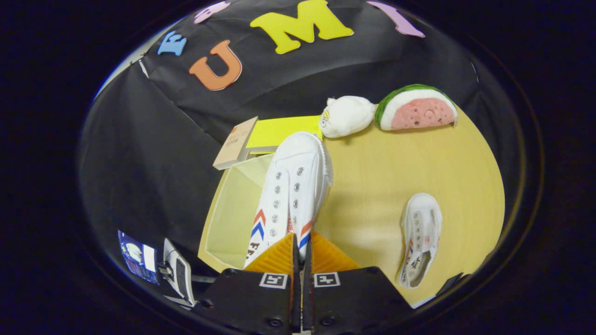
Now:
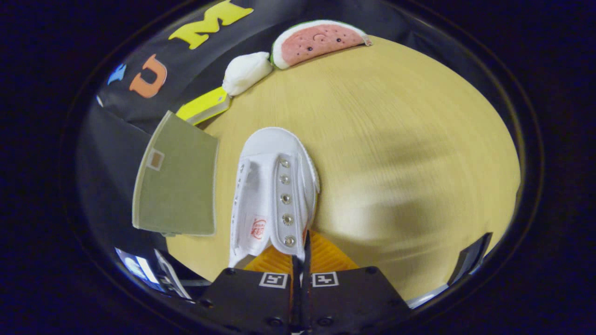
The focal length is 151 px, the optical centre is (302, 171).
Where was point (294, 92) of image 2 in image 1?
[399, 171]
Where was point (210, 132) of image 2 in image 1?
hidden
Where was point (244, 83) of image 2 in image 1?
[345, 130]
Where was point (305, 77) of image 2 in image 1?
[406, 154]
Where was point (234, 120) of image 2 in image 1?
[336, 171]
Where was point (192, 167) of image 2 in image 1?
hidden
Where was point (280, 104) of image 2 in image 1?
[387, 179]
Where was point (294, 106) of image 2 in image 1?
[400, 188]
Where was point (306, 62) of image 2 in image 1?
[405, 132]
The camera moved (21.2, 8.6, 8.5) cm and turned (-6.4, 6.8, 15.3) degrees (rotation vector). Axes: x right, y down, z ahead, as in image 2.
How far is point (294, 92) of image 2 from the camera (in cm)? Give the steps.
Match in image 1: (399, 171)
Lens distortion: too large to triangulate
Depth ≈ 26.6 cm
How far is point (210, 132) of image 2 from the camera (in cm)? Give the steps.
Match in image 1: hidden, so can't triangulate
Depth ≈ 37.9 cm
